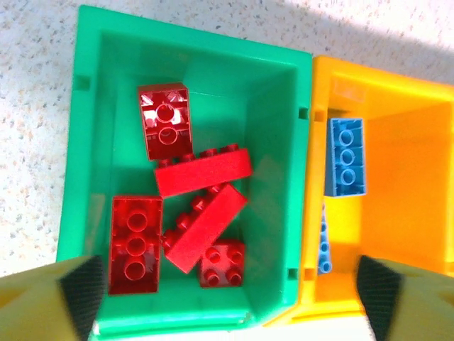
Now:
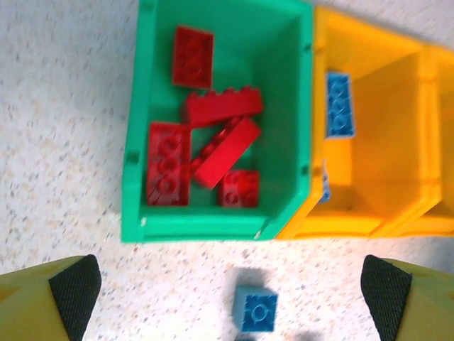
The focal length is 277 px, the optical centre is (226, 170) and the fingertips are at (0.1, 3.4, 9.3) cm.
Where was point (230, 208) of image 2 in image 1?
[208, 292]
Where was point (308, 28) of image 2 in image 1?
[304, 88]
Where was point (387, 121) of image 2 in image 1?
[407, 181]
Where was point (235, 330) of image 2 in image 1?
out of view
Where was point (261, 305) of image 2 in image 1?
out of view
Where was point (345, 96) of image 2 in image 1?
[357, 145]
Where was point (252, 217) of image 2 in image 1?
[232, 309]
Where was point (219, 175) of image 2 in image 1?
[195, 257]
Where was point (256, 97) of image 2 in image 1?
[242, 159]
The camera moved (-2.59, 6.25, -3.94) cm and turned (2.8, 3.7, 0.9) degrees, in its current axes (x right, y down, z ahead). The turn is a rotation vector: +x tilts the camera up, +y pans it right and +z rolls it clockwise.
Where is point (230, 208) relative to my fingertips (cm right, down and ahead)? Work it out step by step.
Match in image 1: (208, 292)
Lens distortion: small
Without the rotation = (208, 292) rotated by (-2.8, -3.7, -0.9) degrees = (191, 310)
Shift in y = 310 - 208 = 102 px
Pixels from centre = 310 - 170 = 140 px
Depth = (focal length × move down - pixels from centre × move ahead) / shift = (277 × 6.25 - 140 × (-3.94)) / 102 = (1731.25 - (-551.6)) / 102 = 2282.85 / 102 = 22.4 cm
Right of the camera = (x - centre x) × depth / focal length = (230 - 226) × 22.4 / 277 = 0.3 cm
Down from the camera = (y - centre y) × depth / focal length = (208 - 170) × 22.4 / 277 = 3.1 cm
Offset = (right, down, depth) - fingertips = (0.3, 3.1, 22.4) - (0.1, 3.4, 9.3) = (0.2, -0.3, 13.1) cm
Is that point where the fingertips would close? no
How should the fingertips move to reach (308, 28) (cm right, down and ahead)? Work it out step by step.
Match in image 1: (304, 88)
Lens distortion: small
Without the rotation = (304, 88) rotated by (-2.8, -3.7, -0.9) degrees = (283, 103)
Shift in y = 103 - 28 = 75 px
Pixels from centre = 103 - 170 = -67 px
Depth = (focal length × move down - pixels from centre × move ahead) / shift = (277 × 6.25 - (-67) × (-3.94)) / 75 = (1731.25 - 263.98) / 75 = 1467.27 / 75 = 19.6 cm
Right of the camera = (x - centre x) × depth / focal length = (308 - 226) × 19.6 / 277 = 5.8 cm
Down from the camera = (y - centre y) × depth / focal length = (28 - 170) × 19.6 / 277 = -10.0 cm
Offset = (right, down, depth) - fingertips = (5.8, -10.0, 19.6) - (0.1, 3.4, 9.3) = (5.7, -13.4, 10.3) cm
Is that point where the fingertips would close? no
